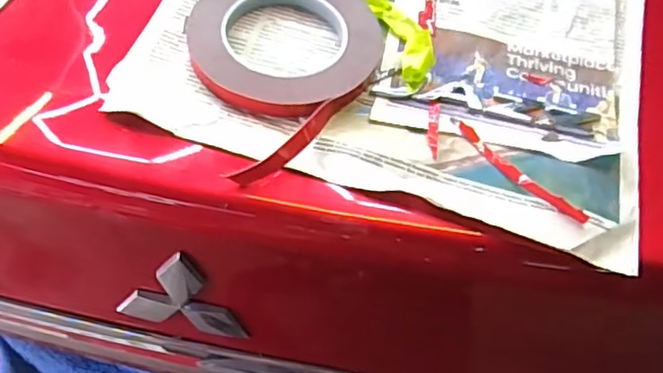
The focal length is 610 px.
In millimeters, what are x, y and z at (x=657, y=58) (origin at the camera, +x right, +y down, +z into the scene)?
(801, -317, 1595)

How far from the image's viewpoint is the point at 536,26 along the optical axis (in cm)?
44.4

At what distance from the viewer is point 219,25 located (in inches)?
15.42

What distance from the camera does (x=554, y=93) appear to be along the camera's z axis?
0.414 meters

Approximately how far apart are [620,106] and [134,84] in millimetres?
312

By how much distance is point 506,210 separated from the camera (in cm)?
34.8

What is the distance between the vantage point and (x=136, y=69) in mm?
370

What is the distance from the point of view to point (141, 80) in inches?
14.37

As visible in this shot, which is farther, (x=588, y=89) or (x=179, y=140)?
(x=588, y=89)

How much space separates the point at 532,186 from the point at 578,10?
0.174 metres

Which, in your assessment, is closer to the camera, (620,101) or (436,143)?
(436,143)

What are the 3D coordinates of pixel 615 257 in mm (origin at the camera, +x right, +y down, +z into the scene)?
(152, 39, 344)

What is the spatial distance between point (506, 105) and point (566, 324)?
3.077 feet

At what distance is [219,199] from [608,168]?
0.753ft

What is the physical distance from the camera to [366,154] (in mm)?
357

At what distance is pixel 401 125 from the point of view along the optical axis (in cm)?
37.6

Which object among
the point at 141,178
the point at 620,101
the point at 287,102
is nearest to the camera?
the point at 141,178

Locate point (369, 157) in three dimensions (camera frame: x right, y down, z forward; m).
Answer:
(0.021, -0.017, 0.357)

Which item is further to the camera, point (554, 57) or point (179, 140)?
point (554, 57)

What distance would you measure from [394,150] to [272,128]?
0.240ft

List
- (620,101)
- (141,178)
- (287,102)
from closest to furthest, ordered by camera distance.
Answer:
1. (141,178)
2. (287,102)
3. (620,101)

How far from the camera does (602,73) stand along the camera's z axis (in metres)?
0.429

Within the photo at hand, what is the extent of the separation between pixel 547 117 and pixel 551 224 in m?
0.086
